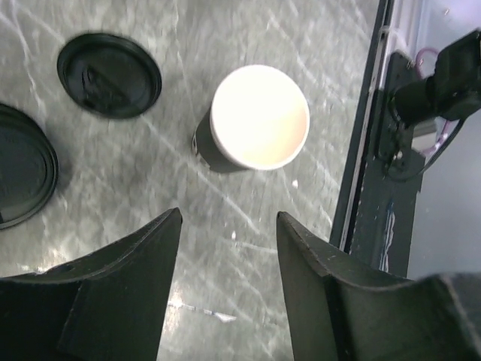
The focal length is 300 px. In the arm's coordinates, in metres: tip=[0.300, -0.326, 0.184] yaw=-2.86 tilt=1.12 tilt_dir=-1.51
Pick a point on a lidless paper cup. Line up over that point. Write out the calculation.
Lidless paper cup: pixel (259, 116)
Spot straight below the gripper: (166, 227)
Gap right in the image ≈ 0.055 m
Gap up in the image ≈ 0.091 m
Image right, in the arm's axes = (cos(yaw), sin(yaw)) = (cos(-2.86), sin(-2.86)) = (-0.961, -0.278)
Image up, in the arm's axes = (-sin(yaw), cos(yaw)) = (0.278, -0.961)
Move = gap right * image right + gap up * image up = 0.055 * (-0.961, -0.278) + 0.091 * (0.278, -0.961) = (-0.028, -0.103) m
New position = tip + move = (0.300, -0.326) + (-0.028, -0.103) = (0.272, -0.429) m
Distance to move = sqrt((-0.028)^2 + (-0.103)^2) = 0.107 m
Lined up before the move (within 0.02 m)? 0.107 >= 0.02, so no
